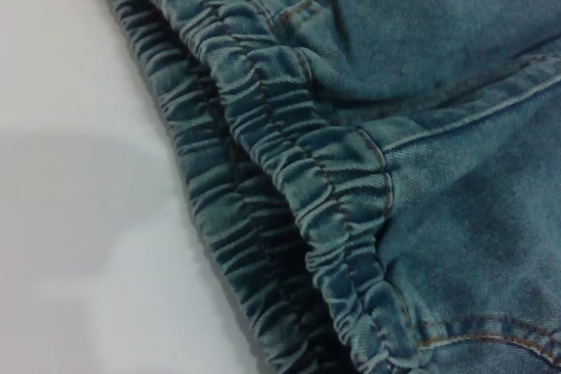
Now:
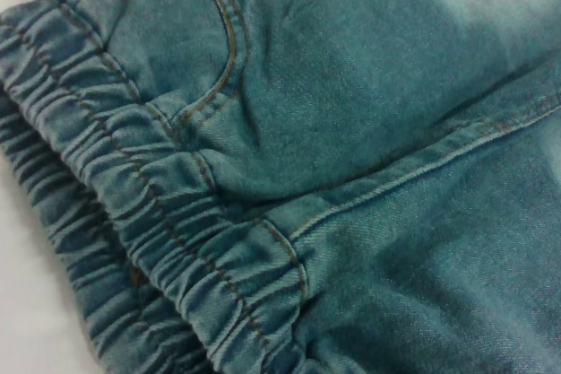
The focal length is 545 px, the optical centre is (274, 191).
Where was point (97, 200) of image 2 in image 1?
[209, 75]
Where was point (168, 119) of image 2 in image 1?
[270, 16]
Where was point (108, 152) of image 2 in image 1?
[221, 35]
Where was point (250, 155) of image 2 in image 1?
[342, 58]
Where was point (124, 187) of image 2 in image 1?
[233, 66]
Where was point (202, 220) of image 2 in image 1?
[297, 109]
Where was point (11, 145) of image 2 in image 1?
[132, 21]
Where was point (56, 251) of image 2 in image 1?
[168, 118]
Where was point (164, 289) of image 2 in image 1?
[263, 163]
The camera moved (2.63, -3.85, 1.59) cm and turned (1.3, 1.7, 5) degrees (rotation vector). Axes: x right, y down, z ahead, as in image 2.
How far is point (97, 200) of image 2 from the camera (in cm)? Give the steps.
In image 1: (209, 75)
Lens distortion: small
Corrected for the turn = (209, 75) rotated by (-1.3, -1.7, -5) degrees = (184, 94)
Disparity in y = 94 - 200 = -106 px
Pixels from centre = 94 - 191 = -97 px
Depth = (focal length × move down - pixels from centre × move ahead) / disparity = (545 × (-3.85) - (-97) × 1.59) / (-106) = (-2098.25 - (-154.23)) / (-106) = -1944.02 / (-106) = 18.3 cm
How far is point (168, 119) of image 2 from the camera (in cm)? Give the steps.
In image 1: (270, 16)
Lens distortion: small
Corrected for the turn = (270, 16) rotated by (-1.3, -1.7, -5) degrees = (239, 31)
Disparity in y = 31 - 119 = -88 px
Pixels from centre = 31 - 191 = -160 px
Depth = (focal length × move down - pixels from centre × move ahead) / disparity = (545 × (-3.85) - (-160) × 1.59) / (-88) = (-2098.25 - (-254.4)) / (-88) = -1843.85 / (-88) = 21.0 cm
